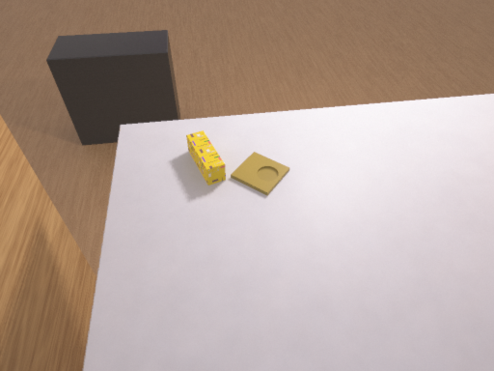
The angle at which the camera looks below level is 46 deg.
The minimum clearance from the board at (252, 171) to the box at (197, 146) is 11 mm.
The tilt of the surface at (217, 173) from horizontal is 90 deg.
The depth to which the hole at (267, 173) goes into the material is 4 mm.
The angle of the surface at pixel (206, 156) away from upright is 90 deg.
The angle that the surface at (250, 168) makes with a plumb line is 90 deg.
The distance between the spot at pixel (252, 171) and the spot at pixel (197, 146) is 114 mm.
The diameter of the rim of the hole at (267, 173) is 40 mm.
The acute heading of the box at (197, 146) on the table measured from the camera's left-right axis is 64 deg.
